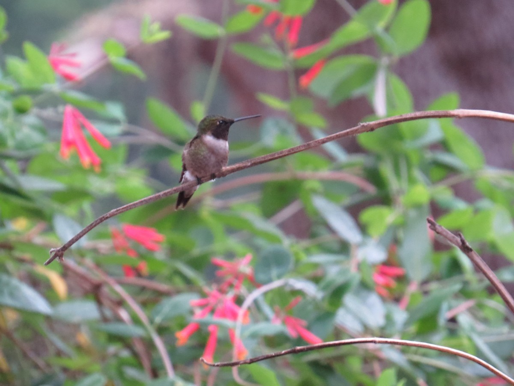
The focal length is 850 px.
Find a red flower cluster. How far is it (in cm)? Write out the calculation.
Position in the image: (219, 312)
Opposite edges: (207, 360), (220, 291)
Apparent size = √((220 - 207)² + (360 - 291)²) = 70 px
Actual size ≈ 4.2 cm
Depth = focal length × actual size / apparent size = 850 × 4.2 / 70 = 51.0 cm
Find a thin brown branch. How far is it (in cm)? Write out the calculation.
Position in the image: (272, 178)
Opposite edges: (147, 221), (372, 184)
Apparent size = √((372 - 147)² + (221 - 184)²) = 228 px
Actual size ≈ 17.8 cm
Depth = focal length × actual size / apparent size = 850 × 17.8 / 228 = 66.4 cm
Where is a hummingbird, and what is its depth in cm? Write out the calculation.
Position in the image: (206, 152)
Opposite edges: (175, 209), (225, 118)
Apparent size = √((225 - 175)² + (209 - 118)²) = 104 px
Actual size ≈ 6.2 cm
Depth = focal length × actual size / apparent size = 850 × 6.2 / 104 = 50.7 cm
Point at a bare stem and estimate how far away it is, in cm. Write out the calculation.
Position in the image: (141, 317)
Opposite edges: (92, 263), (174, 375)
Apparent size = √((174 - 92)² + (375 - 263)²) = 139 px
Actual size ≈ 8.5 cm
Depth = focal length × actual size / apparent size = 850 × 8.5 / 139 = 52.0 cm
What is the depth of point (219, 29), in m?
0.646
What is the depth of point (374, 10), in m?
0.593
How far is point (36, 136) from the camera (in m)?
0.530
